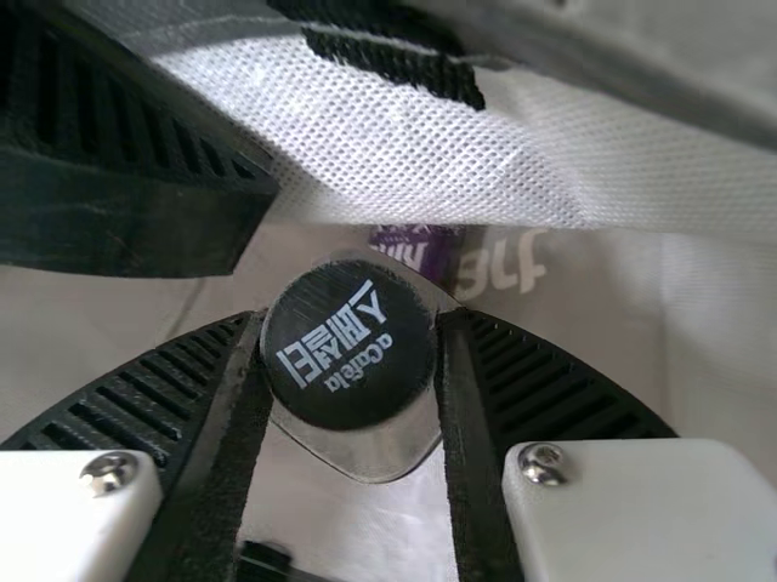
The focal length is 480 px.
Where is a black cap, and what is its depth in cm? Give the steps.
Pixel: (346, 334)
Opposite edges: (323, 264), (374, 425)
Span in the image = √((374 − 323)² + (425 − 264)²) = 169 px
True span ≈ 3.4 cm
Depth = focal length × true span ÷ span in the image = 480 × 3.4 ÷ 169 = 9.7 cm
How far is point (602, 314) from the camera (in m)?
0.255
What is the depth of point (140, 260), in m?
0.072
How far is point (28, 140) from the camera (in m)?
0.056
